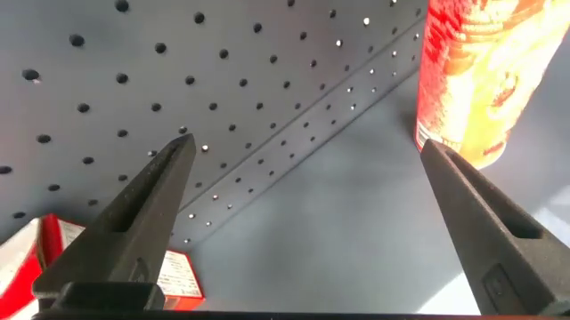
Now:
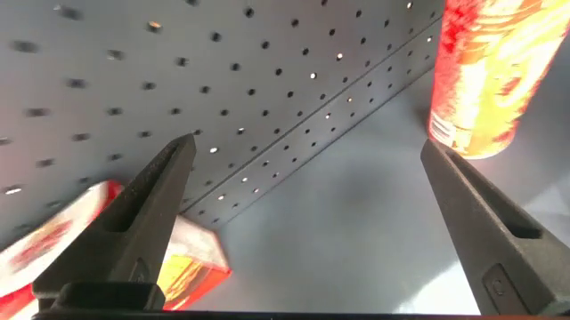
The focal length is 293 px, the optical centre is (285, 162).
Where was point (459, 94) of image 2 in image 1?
[446, 107]
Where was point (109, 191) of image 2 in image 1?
[50, 227]
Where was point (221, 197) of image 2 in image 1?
[191, 217]
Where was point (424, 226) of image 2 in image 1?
[410, 246]
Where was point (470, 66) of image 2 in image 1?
[457, 77]
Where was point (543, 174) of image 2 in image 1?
[539, 188]
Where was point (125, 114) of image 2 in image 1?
[60, 140]
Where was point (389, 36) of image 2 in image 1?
[371, 37]
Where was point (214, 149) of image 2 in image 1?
hidden
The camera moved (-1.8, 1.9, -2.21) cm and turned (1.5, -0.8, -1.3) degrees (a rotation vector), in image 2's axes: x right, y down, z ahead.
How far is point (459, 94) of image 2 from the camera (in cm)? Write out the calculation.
Match in image 1: (446, 107)
Lens distortion: small
Corrected for the turn = (446, 107) rotated by (-1.5, 0.8, 1.3) degrees = (452, 118)
Parallax in y = 118 - 94 = 24 px
Pixels from centre = 118 - 162 = -44 px
Depth = (focal length · move down - pixels from centre · move ahead) / parallax = (293 · 1.9 - (-44) · (-2.21)) / 24 = (556.7 - 97.24) / 24 = 459.46 / 24 = 19.1 cm
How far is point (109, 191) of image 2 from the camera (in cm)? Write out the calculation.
Match in image 1: (50, 227)
Lens distortion: small
Corrected for the turn = (50, 227) rotated by (-1.5, 0.8, 1.3) degrees = (54, 229)
Parallax in x = 54 - 109 = -55 px
Pixels from centre = 54 - 285 = -231 px
Depth = (focal length · move right - pixels from centre · move ahead) / parallax = (293 · (-1.8) - (-231) · (-2.21)) / (-55) = (-527.4 - 510.51) / (-55) = -1037.91 / (-55) = 18.9 cm
